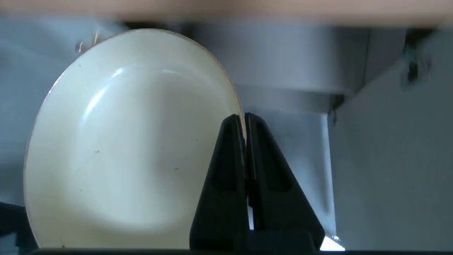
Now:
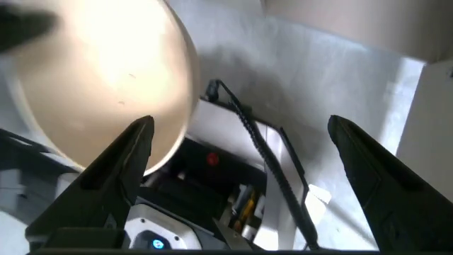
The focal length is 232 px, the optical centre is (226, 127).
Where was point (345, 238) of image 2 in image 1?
out of view
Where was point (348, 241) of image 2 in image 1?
out of view
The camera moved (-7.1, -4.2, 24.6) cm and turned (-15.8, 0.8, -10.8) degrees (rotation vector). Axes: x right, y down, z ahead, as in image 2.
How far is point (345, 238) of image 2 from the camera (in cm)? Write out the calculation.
Match in image 1: out of view, so can't triangulate
Depth ≈ 72.8 cm
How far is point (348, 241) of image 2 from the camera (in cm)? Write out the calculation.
Match in image 1: out of view, so can't triangulate
Depth ≈ 72.5 cm
